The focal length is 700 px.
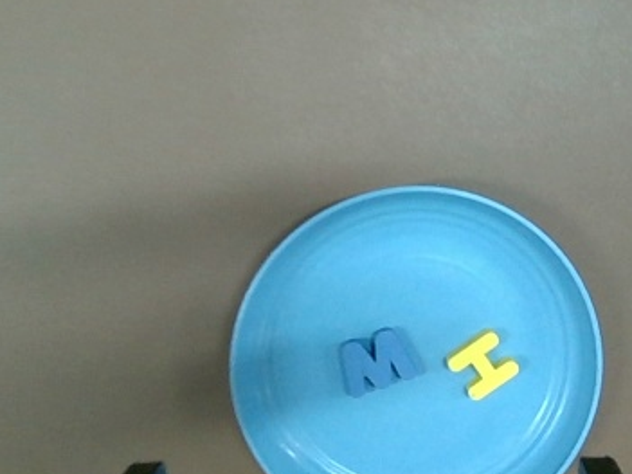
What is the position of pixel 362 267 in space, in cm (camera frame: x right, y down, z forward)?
(2.6, 1.7, 37.9)

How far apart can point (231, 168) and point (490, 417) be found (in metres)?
0.199

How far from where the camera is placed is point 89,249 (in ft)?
1.314

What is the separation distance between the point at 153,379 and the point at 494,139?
0.231m

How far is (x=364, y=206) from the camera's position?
0.363 m

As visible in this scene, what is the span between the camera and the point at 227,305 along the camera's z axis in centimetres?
39.7

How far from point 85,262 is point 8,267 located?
0.042 meters

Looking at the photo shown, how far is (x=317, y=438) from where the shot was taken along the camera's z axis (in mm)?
396

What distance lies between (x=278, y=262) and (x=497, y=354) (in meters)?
0.131

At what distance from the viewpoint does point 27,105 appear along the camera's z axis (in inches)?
15.40

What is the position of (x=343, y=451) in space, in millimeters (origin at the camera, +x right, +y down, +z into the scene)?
(16, 120, 396)

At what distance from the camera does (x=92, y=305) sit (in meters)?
0.405

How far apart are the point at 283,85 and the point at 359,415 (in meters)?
0.185

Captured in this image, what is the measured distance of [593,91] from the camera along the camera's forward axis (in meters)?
0.357

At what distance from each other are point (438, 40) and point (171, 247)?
0.182 m

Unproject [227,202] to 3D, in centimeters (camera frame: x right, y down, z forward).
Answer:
(-4.6, -1.9, 38.8)

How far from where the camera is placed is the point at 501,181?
0.370 metres

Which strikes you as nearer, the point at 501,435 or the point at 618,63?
the point at 618,63

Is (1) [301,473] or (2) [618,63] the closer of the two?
(2) [618,63]

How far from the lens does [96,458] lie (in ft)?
1.378

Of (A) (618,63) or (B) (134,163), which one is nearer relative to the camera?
(A) (618,63)
